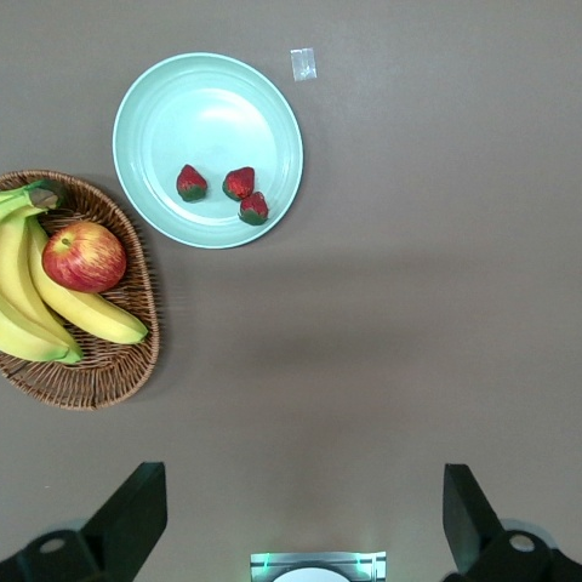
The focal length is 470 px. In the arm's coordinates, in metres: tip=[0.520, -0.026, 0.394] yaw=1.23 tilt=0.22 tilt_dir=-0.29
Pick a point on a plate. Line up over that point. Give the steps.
Plate: at (201, 109)
Where the gripper would land: (322, 245)
Offset right in the image ≈ -0.124 m
Offset up in the image ≈ 0.149 m
Image right, in the arm's axes = (cos(yaw), sin(yaw)) = (cos(1.23), sin(1.23)) = (0.334, 0.942)
Image up, in the arm's axes = (-sin(yaw), cos(yaw)) = (-0.942, 0.334)
Move = offset right × image right + offset up × image up = -0.124 × (0.334, 0.942) + 0.149 × (-0.942, 0.334) = (-0.182, -0.067) m
New position = tip + move = (0.520, -0.026) + (-0.182, -0.067) = (0.338, -0.093) m
Length of the move = √((-0.182)² + (-0.067)²) = 0.194 m
Lined up before moving (within 0.02 m)? 0.194 ≥ 0.02, so no
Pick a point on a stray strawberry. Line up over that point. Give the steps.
Stray strawberry: at (190, 184)
Where the gripper would land: (322, 245)
Offset right in the image ≈ -0.134 m
Offset up in the image ≈ 0.073 m
Image right, in the arm's axes = (cos(yaw), sin(yaw)) = (cos(1.23), sin(1.23)) = (0.334, 0.942)
Image up, in the arm's axes = (-sin(yaw), cos(yaw)) = (-0.942, 0.334)
Move = offset right × image right + offset up × image up = -0.134 × (0.334, 0.942) + 0.073 × (-0.942, 0.334) = (-0.114, -0.102) m
New position = tip + move = (0.520, -0.026) + (-0.114, -0.102) = (0.406, -0.128) m
Length of the move = √((-0.114)² + (-0.102)²) = 0.153 m
Lined up before moving (within 0.02 m)? 0.153 ≥ 0.02, so no
